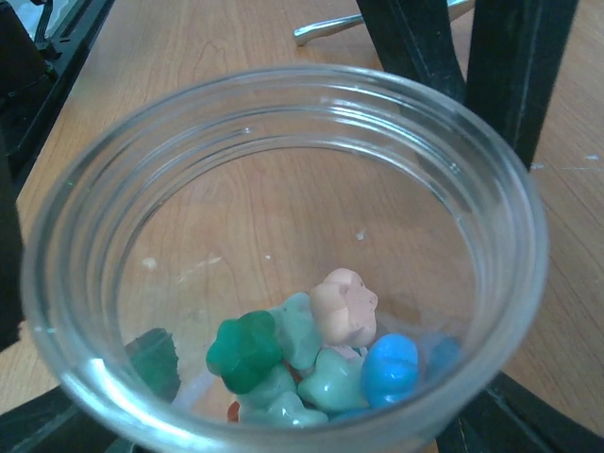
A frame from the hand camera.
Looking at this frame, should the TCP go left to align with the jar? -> Yes.
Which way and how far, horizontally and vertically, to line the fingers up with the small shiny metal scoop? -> Left by 0.2 inches, up by 3.3 inches.
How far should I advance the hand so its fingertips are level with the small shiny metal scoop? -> 12.1 inches.
